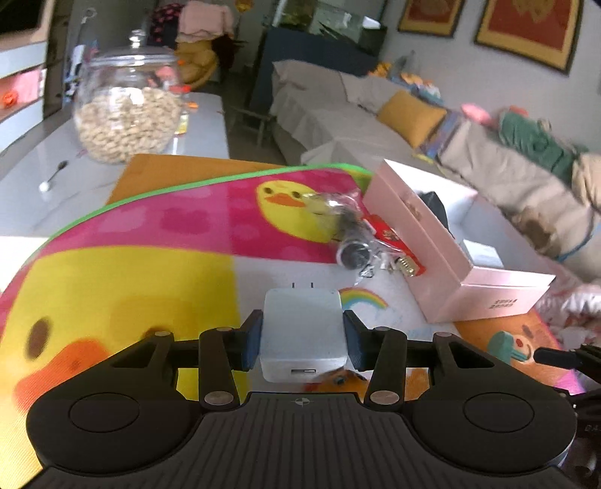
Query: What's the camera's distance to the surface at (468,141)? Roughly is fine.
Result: 41 inches
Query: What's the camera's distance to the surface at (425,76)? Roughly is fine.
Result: 60 inches
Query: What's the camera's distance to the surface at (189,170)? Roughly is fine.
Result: 12 inches
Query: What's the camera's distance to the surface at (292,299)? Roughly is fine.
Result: 6 inches
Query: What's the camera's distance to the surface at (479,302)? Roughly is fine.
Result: 9 inches
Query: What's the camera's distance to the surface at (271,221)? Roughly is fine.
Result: 11 inches
